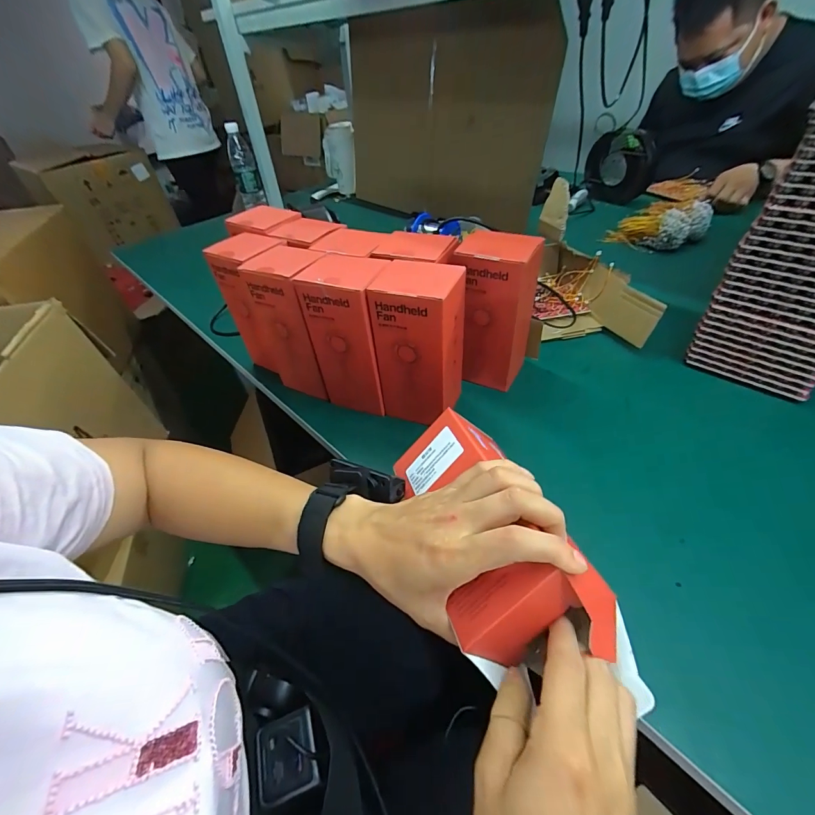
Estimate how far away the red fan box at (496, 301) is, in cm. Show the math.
Endpoints: (501, 232), (475, 384)
Physical size ≈ 20.1 cm
Size in pixels = √((501 - 475)² + (384 - 232)²) = 154 px
Focal length ≈ 370 px
Depth = focal length · physical size / size in pixels = 370 · 20.1 / 154 = 48.3 cm
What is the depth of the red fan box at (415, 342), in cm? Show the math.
Endpoints: (416, 261), (411, 422)
Physical size ≈ 19.2 cm
Size in pixels = √((416 - 411)² + (422 - 261)²) = 161 px
Depth = focal length · physical size / size in pixels = 370 · 19.2 / 161 = 44.1 cm
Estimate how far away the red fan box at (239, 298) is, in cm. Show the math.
Endpoints: (260, 234), (255, 364)
Physical size ≈ 19.0 cm
Size in pixels = √((260 - 255)² + (364 - 234)²) = 130 px
Depth = focal length · physical size / size in pixels = 370 · 19.0 / 130 = 54.1 cm
